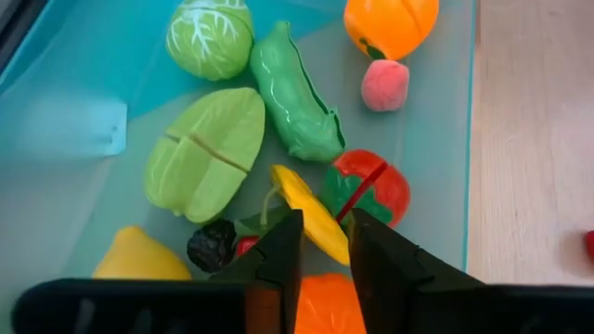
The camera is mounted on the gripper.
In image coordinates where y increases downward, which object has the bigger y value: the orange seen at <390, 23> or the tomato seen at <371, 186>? The tomato.
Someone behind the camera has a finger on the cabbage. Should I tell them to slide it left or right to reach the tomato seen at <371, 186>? Right.
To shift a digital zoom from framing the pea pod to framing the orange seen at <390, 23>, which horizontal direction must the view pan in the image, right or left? Right.
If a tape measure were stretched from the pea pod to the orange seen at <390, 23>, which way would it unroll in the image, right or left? Right.
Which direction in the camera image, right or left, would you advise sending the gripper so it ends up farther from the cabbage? Right.
